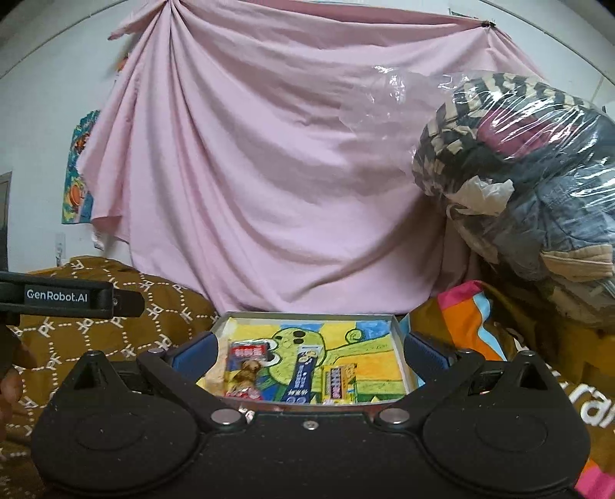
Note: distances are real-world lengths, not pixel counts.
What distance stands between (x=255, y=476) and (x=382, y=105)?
589mm

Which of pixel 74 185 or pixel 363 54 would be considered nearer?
pixel 363 54

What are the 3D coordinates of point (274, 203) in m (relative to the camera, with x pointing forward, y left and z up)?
(0.606, 0.079, 0.132)

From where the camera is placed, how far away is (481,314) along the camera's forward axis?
0.410 metres

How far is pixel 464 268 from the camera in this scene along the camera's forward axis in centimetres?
56.9

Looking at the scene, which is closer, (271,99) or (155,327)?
(155,327)

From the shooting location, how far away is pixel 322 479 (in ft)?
0.130

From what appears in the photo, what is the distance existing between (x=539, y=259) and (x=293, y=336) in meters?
0.453

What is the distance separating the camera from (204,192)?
59.8 cm

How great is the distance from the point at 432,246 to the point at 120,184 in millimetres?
789

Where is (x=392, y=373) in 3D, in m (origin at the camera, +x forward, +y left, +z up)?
(0.425, -0.131, -0.175)

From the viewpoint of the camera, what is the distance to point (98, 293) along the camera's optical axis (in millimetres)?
129

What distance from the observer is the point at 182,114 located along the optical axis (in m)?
0.582

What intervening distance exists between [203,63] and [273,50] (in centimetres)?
18.4

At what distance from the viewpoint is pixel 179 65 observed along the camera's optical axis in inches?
22.24

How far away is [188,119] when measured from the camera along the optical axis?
589 mm

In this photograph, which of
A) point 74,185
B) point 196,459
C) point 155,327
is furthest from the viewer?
point 74,185

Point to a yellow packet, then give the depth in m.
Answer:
(338, 384), 0.397 m
